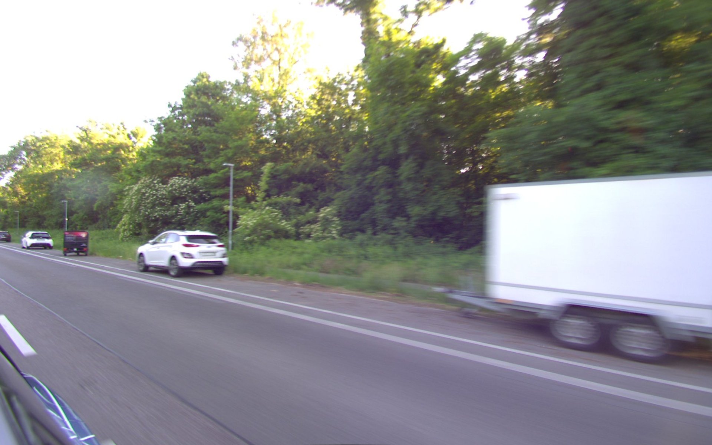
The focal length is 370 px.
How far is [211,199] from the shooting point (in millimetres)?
29347

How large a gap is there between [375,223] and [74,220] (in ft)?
180

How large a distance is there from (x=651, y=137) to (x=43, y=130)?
103 meters

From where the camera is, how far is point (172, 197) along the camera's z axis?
2695 cm

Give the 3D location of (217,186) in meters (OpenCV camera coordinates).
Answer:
(-9.71, -2.48, 27.00)

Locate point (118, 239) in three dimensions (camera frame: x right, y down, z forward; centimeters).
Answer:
(-2269, 168, 3620)

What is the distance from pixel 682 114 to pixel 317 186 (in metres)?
22.9

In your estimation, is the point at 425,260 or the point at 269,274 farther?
the point at 425,260

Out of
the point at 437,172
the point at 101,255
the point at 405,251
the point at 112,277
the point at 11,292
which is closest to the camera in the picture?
the point at 11,292

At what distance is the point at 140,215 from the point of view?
27.4 m

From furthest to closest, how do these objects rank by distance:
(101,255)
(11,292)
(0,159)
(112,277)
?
1. (0,159)
2. (101,255)
3. (112,277)
4. (11,292)

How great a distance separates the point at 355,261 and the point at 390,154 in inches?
287

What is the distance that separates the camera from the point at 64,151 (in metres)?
57.6

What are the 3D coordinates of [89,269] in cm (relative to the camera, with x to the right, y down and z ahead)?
(-1059, 192, 1503)

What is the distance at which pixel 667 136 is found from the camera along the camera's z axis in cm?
903

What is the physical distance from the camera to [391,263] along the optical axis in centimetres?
1417

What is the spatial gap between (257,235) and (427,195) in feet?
32.4

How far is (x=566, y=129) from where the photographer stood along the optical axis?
10.2 m

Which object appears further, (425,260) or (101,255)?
(101,255)

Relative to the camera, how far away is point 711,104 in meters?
9.26

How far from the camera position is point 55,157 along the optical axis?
211 ft

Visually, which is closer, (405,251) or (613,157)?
(613,157)

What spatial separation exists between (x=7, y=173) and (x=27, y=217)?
9.76 m
